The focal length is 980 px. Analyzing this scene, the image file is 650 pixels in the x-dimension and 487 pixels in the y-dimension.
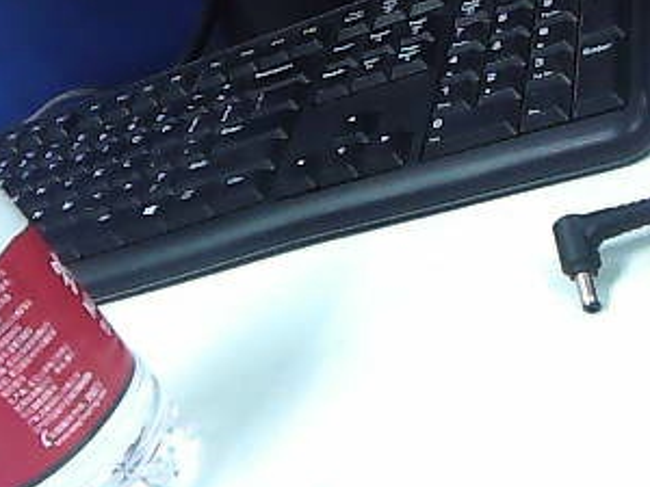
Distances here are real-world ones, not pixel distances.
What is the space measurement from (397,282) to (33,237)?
119mm

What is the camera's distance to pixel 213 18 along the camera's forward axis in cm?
51.8

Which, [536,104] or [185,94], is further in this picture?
[185,94]

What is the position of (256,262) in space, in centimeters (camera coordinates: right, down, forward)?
(-2.7, 0.7, 39.2)

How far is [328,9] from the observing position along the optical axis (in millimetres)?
502

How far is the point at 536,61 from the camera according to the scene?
0.350 metres

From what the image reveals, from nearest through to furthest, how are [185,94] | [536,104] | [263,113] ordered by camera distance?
[536,104], [263,113], [185,94]

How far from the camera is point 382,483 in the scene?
0.263 m

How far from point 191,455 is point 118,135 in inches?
9.34

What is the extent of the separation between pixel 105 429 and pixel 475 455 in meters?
0.100

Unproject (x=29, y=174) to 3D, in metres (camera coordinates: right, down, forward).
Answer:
(-0.153, -0.037, 0.522)

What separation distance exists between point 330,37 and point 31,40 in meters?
0.316

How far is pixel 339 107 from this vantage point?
0.406 meters

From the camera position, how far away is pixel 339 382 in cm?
30.6

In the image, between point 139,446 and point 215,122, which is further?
point 215,122

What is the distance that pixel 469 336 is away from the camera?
0.292 m

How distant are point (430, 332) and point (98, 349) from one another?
96 mm

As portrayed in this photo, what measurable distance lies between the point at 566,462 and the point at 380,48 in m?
0.231

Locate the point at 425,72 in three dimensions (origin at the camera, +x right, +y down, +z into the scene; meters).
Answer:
(0.040, -0.069, 0.389)

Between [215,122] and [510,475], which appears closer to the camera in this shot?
[510,475]

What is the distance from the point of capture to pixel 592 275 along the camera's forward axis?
0.890 ft

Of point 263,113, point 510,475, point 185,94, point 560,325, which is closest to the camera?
point 510,475

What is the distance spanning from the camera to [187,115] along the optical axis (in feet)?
1.558
